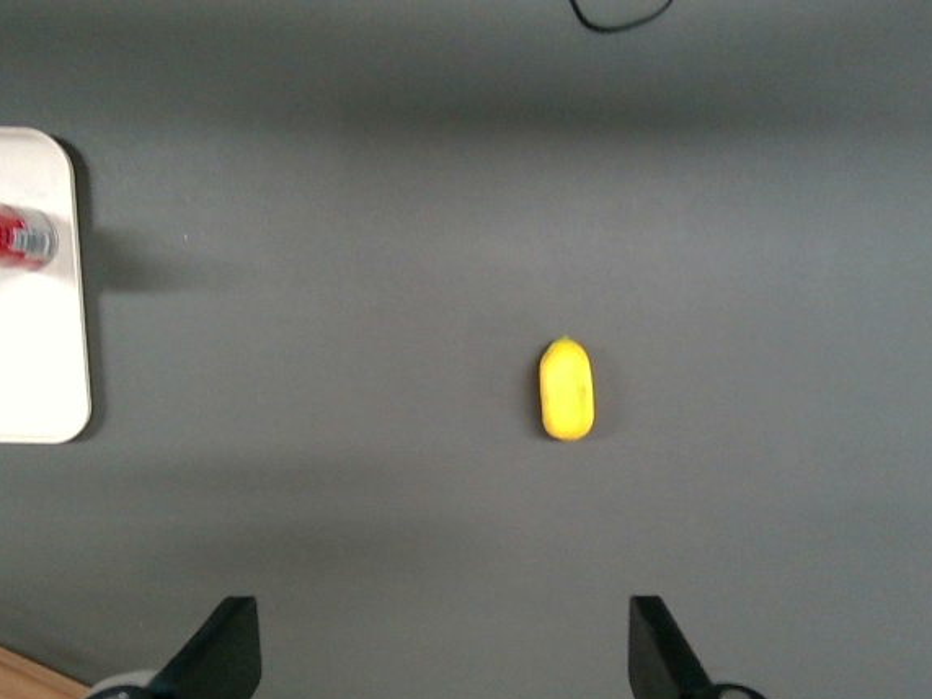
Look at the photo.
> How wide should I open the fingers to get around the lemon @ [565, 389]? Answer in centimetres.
4.6 centimetres
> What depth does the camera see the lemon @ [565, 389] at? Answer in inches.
20.5 inches
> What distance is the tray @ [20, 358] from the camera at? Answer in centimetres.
55.5 centimetres
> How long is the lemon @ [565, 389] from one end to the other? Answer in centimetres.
8.7 centimetres
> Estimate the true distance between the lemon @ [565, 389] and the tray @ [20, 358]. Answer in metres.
0.482 metres
